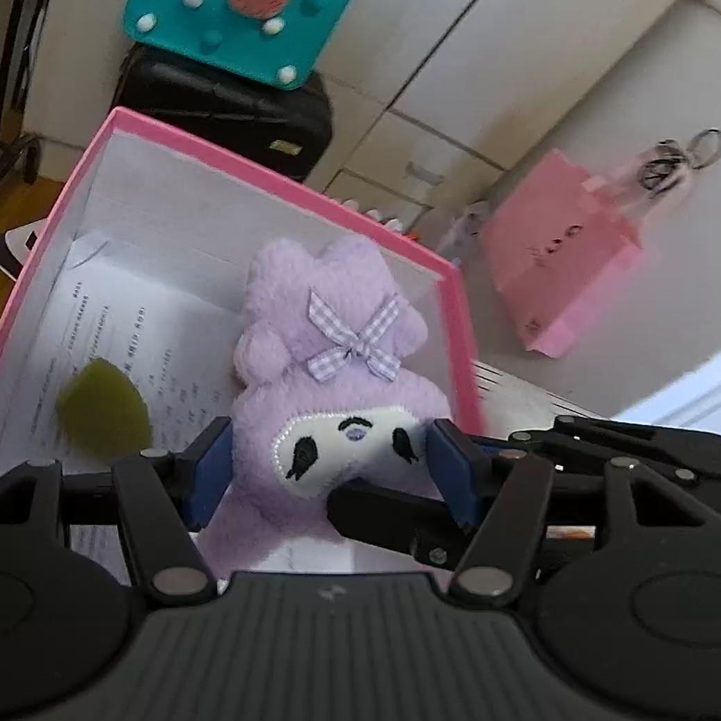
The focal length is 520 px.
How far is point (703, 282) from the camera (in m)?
0.644
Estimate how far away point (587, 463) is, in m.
0.158
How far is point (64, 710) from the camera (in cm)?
3.6
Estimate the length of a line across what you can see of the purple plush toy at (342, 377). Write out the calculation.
Actual size ≈ 9.5 cm
Edge pixels: (312, 537), (368, 240)
Size in pixels = √((368 − 312)² + (537 − 240)²) = 302 px
